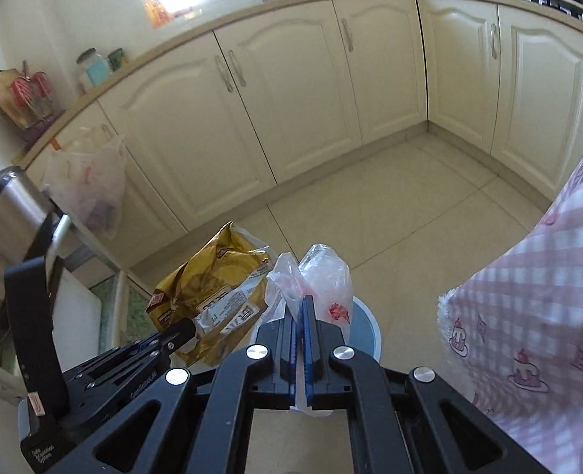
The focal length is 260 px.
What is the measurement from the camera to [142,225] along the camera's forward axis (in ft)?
3.06

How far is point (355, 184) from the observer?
1069mm

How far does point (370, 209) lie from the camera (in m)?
0.95

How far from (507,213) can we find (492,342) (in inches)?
33.85

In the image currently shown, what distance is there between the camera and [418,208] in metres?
0.89

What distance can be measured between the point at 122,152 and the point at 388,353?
998mm

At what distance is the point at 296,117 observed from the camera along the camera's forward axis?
35.48 inches

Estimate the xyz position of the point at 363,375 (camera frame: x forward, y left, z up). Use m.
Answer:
(0.064, -0.020, -0.039)

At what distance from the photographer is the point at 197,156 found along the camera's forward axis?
86.0cm

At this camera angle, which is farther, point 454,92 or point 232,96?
point 454,92

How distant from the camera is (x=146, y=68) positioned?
1.902ft

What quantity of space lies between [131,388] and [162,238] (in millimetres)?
1040

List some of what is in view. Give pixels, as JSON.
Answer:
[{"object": "clear plastic bag", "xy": [324, 279]}]

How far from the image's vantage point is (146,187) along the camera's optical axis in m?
0.84

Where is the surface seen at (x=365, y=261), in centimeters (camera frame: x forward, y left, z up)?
(81.7, -24.0, -8.1)

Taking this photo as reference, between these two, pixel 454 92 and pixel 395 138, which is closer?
pixel 454 92

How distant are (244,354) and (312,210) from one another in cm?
98.1

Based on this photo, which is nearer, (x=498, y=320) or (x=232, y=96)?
(x=498, y=320)
